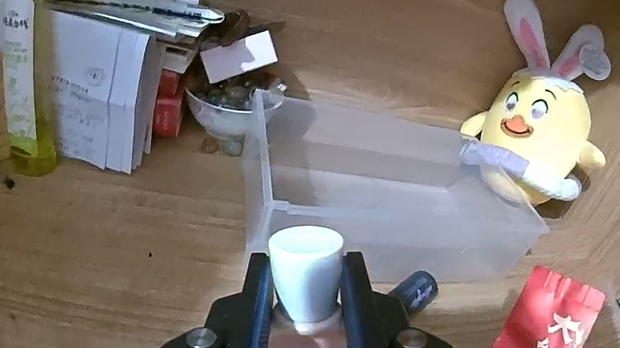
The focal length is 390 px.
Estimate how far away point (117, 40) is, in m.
0.256
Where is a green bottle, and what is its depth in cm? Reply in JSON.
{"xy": [26, 11], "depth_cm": 20.9}
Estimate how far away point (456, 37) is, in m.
0.463
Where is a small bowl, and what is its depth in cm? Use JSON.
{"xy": [222, 122], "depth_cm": 37.5}
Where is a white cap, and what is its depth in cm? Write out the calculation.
Position in the image: (307, 256)
Endpoints: (272, 274), (339, 274)
Apparent size = 339 − 272 = 67 px
Actual size ≈ 1.9 cm
Distance = focal length × actual size / apparent size = 390 × 1.9 / 67 = 11.1 cm
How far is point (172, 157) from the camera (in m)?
0.365
